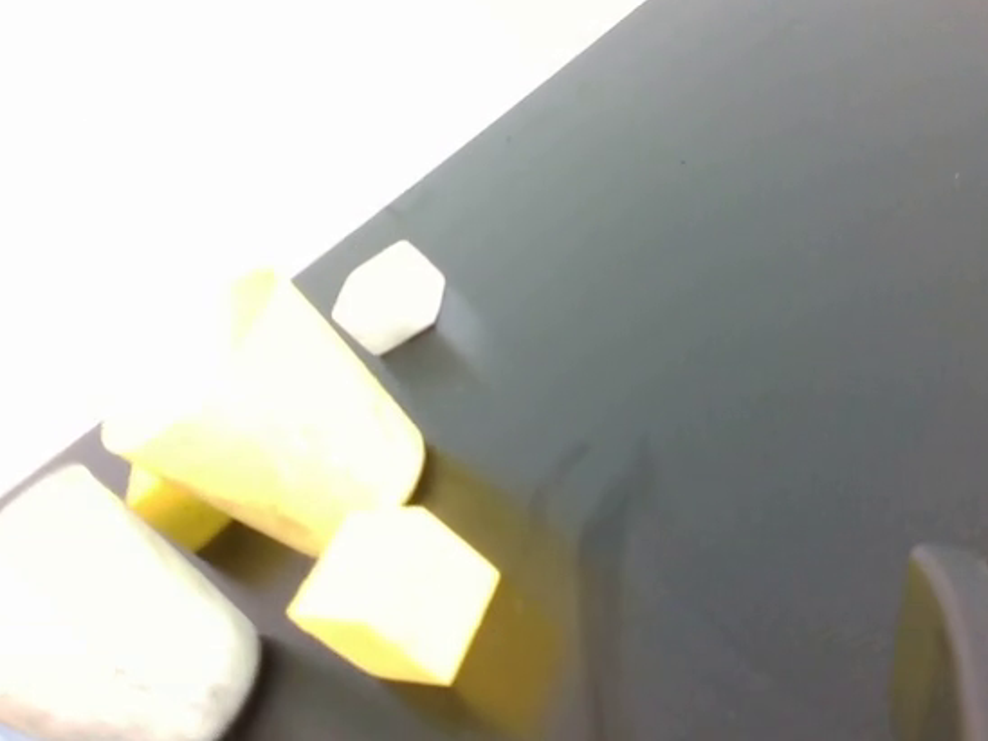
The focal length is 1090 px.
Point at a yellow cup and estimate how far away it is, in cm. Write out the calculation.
Pixel: (253, 408)
Edges: (194, 493), (352, 353)
Apparent size = sqrt((352 - 194)^2 + (493 - 353)^2) = 211 px
Real size ≈ 6.3 cm
Depth = focal length * real size / apparent size = 1090 * 6.3 / 211 = 32.5 cm
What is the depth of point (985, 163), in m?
0.286
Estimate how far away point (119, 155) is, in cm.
56.1
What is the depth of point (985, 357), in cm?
24.4
